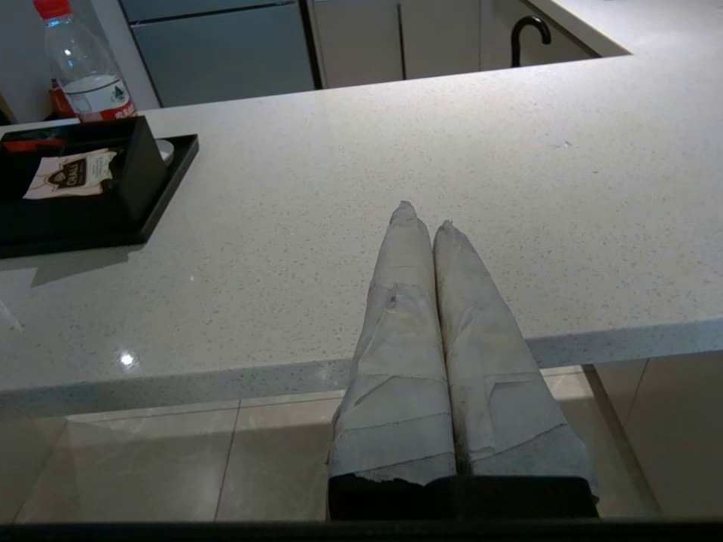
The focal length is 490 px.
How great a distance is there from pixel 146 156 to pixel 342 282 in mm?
290

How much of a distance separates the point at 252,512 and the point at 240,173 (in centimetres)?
88.4

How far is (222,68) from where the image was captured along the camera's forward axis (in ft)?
6.26

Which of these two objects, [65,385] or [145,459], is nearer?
[65,385]

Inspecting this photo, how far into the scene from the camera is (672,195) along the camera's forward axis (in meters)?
0.48

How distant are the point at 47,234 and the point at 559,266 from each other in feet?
1.69

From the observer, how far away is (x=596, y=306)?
384 millimetres

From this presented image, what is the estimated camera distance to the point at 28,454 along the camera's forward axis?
1311mm

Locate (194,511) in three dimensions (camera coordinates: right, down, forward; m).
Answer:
(-0.397, 0.578, 1.192)

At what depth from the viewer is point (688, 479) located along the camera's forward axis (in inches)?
34.79

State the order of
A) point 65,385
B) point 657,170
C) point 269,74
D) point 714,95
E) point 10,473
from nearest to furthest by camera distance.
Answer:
point 65,385
point 657,170
point 714,95
point 10,473
point 269,74

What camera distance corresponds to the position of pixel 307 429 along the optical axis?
1310mm

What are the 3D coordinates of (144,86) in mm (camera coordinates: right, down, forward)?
(-840, -719, 1954)

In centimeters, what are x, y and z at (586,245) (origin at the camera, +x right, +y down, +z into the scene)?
(20.8, -2.3, 44.0)

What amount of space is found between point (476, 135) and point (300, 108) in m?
0.29

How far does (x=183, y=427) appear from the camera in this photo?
1372 mm

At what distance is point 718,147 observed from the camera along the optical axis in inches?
21.27

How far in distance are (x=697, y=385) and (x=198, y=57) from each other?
1.89 metres

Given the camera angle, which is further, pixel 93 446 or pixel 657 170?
pixel 93 446

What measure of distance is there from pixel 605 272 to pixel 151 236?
18.01 inches

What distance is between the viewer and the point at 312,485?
3.906 ft

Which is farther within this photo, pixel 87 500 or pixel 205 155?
pixel 87 500

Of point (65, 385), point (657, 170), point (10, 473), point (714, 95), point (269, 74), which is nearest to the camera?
point (65, 385)
